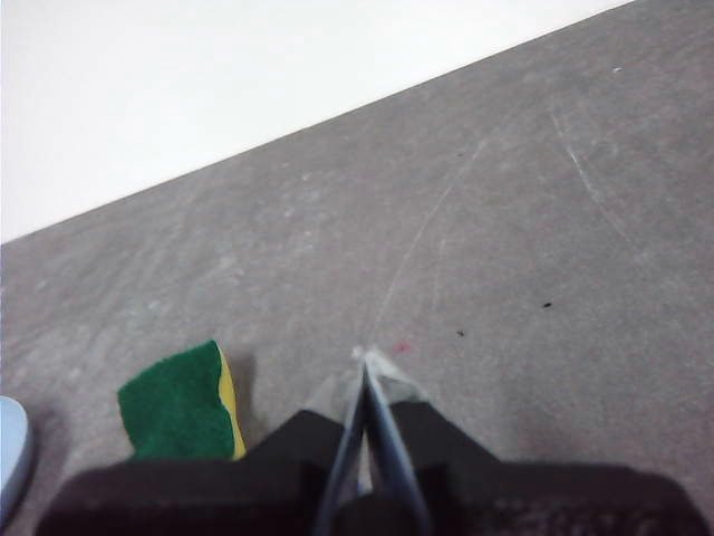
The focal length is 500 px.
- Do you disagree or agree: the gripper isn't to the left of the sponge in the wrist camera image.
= agree
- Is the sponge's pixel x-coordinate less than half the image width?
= yes
